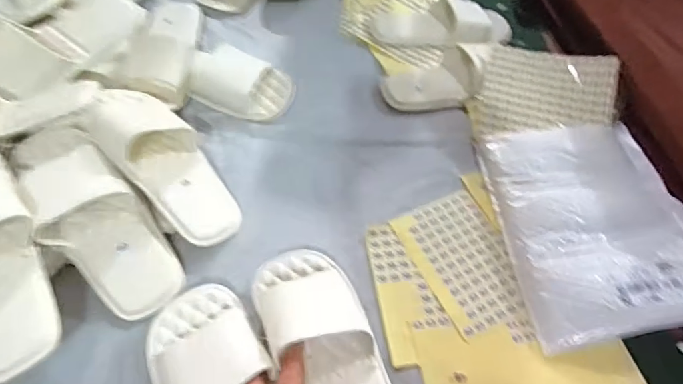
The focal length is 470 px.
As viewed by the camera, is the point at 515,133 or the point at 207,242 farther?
the point at 515,133

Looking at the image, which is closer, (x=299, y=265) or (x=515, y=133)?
(x=299, y=265)

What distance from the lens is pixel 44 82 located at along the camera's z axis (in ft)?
2.04

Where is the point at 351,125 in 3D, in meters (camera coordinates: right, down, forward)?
(0.015, -0.094, 0.660)

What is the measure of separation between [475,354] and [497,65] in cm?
39.5

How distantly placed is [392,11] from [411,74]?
0.16 m

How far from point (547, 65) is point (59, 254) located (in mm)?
664

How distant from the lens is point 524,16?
82.5 cm

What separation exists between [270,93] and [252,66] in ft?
0.16

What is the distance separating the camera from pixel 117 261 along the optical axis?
1.648 ft

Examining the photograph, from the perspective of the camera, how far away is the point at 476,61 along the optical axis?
665 millimetres

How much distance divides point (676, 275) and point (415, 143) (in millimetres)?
319

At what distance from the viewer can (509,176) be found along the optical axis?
1.956ft

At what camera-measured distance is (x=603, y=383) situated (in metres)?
0.47

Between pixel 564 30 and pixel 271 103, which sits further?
pixel 564 30

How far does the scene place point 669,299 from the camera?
478 mm

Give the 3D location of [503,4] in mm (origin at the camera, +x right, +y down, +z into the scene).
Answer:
(293, -339, 837)

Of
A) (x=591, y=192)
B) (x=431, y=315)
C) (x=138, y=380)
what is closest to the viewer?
(x=138, y=380)

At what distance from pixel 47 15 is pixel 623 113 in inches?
32.98

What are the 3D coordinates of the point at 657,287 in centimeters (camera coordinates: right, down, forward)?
(31.9, 9.5, 48.9)

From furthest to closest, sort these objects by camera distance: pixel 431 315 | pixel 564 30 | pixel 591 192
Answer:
pixel 564 30 > pixel 591 192 > pixel 431 315

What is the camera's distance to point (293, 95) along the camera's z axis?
0.67 m

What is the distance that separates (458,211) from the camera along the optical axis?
0.58 metres
